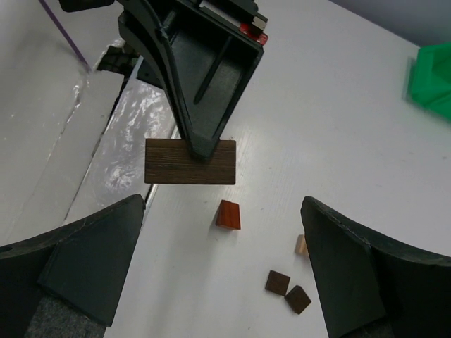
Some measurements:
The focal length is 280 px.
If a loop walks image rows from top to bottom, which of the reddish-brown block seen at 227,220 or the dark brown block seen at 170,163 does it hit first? The dark brown block.
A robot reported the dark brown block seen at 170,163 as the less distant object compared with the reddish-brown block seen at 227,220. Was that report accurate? Yes.
